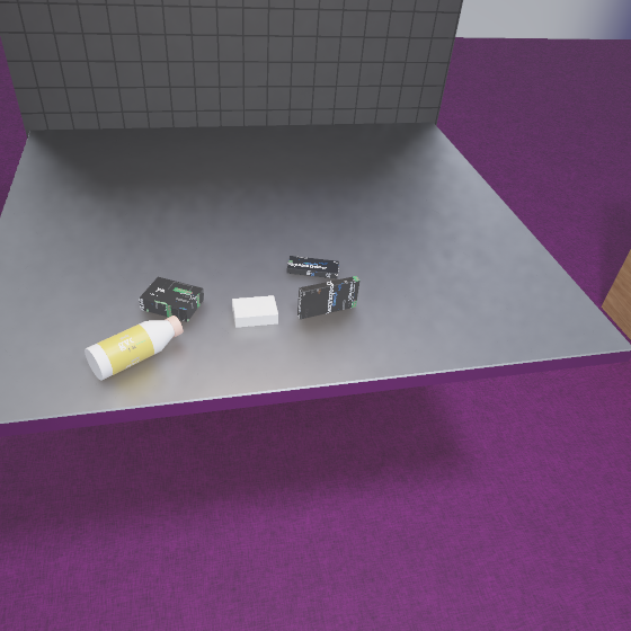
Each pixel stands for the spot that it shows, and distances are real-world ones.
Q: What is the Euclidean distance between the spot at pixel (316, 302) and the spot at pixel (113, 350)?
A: Roughly 31.4 cm.
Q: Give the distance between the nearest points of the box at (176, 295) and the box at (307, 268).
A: Roughly 15.8 cm.
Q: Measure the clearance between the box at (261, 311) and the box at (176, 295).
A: Roughly 5.1 cm.
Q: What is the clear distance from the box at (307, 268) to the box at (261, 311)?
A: Roughly 9.1 cm.
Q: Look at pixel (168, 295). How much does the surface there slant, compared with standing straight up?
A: Roughly 90°.
